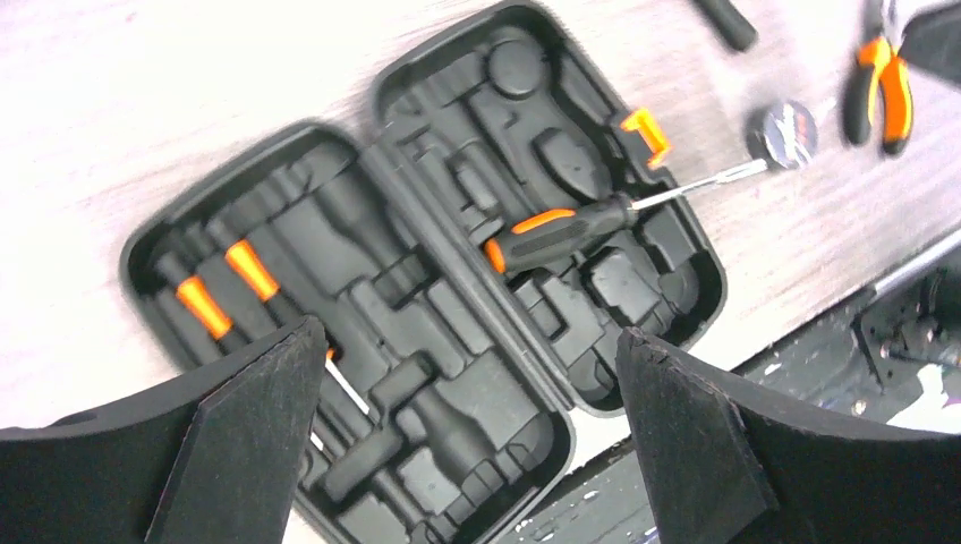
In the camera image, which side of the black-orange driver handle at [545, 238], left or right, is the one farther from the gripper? right
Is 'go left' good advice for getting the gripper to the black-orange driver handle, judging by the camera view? no
